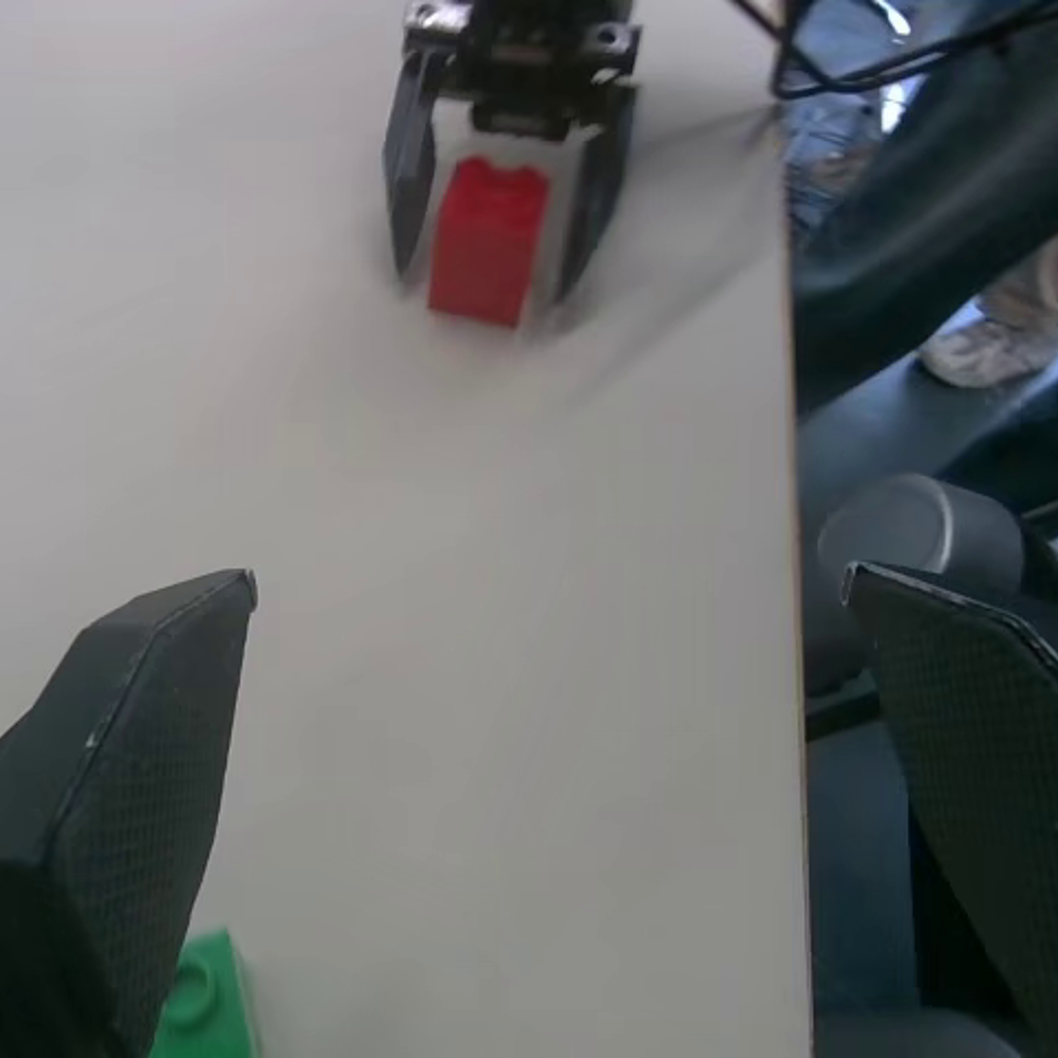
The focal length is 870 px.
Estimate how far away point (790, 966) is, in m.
0.19
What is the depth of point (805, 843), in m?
0.21
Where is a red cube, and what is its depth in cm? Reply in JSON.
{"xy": [492, 208], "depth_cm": 27.3}
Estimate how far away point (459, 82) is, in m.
0.30
